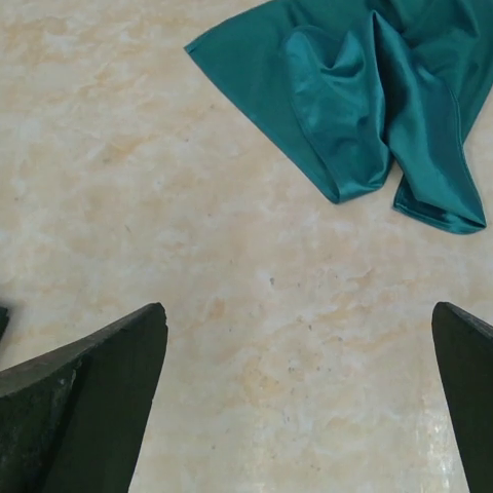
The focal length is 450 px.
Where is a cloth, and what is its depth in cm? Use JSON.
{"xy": [356, 77], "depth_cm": 44.1}
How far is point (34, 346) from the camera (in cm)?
41.4
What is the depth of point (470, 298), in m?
0.405
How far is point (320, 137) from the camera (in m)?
0.455
